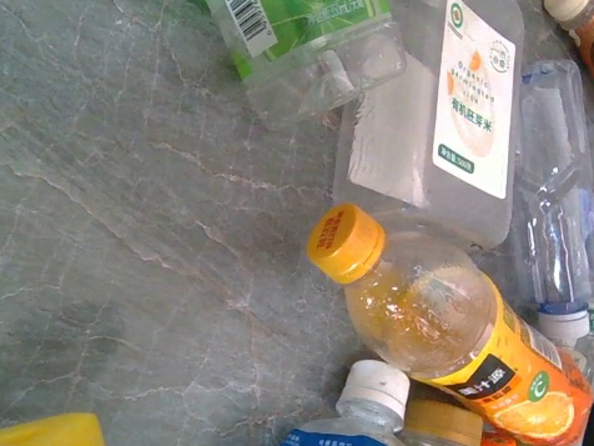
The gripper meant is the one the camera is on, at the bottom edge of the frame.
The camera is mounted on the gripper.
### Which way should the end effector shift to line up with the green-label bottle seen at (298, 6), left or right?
Left, judging by the image.

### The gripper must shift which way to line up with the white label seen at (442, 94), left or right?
right

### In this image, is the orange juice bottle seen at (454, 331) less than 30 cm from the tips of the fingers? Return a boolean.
true

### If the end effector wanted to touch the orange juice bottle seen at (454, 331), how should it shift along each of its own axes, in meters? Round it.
Move 0.05 m right, 0.05 m down and 0.10 m forward.

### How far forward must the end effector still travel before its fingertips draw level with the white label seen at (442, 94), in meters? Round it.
Close to 0.16 m.

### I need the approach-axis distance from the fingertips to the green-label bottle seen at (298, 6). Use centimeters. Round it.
12 cm forward.

